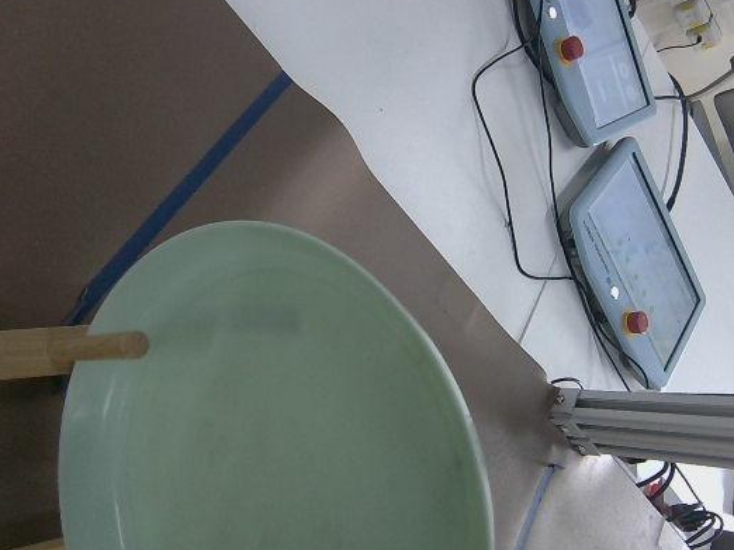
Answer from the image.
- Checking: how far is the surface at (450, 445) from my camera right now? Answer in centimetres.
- About 19.7 centimetres.
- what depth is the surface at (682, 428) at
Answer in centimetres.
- That's 50.5 centimetres.
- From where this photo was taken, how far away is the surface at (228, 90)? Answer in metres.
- Estimated at 0.423 metres.
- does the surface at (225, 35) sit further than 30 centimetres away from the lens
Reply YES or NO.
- YES.
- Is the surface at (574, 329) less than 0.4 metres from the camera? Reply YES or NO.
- NO.
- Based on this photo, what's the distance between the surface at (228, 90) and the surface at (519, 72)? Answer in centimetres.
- Looks like 48.7 centimetres.
